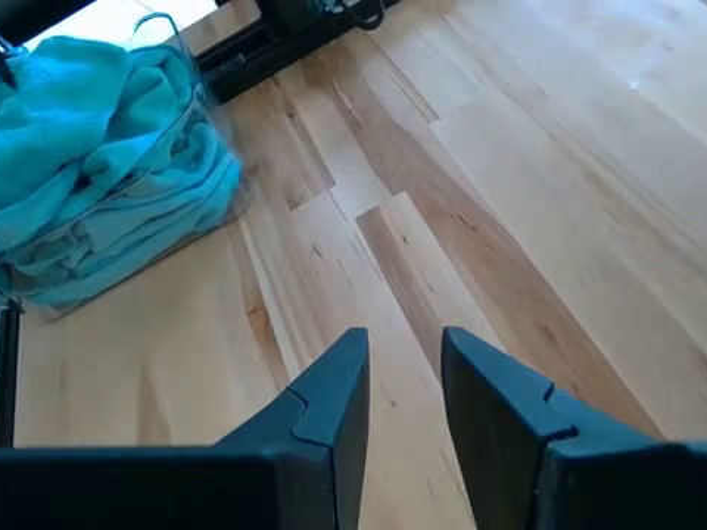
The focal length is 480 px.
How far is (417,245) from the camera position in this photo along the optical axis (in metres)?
0.337

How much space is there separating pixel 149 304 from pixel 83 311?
0.072m

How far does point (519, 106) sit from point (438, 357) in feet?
0.683

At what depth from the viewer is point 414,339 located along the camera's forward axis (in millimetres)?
304

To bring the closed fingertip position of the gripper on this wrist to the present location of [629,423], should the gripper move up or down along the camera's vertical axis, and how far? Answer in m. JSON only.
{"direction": "down", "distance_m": 0.063}

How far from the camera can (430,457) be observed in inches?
10.48

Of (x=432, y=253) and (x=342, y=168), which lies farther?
(x=342, y=168)

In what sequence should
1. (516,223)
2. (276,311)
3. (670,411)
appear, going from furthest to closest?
1. (276,311)
2. (516,223)
3. (670,411)

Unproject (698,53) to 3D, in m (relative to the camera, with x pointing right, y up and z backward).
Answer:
(0.248, 0.152, -0.333)

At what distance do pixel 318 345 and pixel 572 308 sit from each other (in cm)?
16.2

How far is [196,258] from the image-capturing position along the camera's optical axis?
0.404m

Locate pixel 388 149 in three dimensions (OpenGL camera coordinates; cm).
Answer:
(2.9, 9.4, -39.1)

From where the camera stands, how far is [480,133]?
1.201 feet

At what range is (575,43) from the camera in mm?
378

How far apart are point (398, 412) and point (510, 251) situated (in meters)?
0.126

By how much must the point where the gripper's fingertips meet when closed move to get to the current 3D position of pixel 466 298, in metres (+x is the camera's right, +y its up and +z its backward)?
(0.059, -0.002, -0.196)

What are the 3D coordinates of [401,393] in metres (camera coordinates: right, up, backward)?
(0.029, -0.078, -0.290)

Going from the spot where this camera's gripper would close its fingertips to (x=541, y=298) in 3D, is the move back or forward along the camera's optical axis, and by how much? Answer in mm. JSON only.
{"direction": "forward", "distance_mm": 180}

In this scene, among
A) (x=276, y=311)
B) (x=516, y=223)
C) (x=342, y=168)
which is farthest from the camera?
(x=342, y=168)

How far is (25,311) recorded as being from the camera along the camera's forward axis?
1.466ft

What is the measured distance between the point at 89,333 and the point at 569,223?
38.4 centimetres

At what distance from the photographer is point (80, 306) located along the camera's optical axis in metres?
0.425

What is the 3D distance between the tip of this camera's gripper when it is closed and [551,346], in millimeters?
194

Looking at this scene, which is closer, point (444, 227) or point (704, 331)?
point (704, 331)

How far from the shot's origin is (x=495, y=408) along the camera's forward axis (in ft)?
0.237

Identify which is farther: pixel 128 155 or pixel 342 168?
pixel 342 168

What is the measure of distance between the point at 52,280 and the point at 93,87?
156 mm
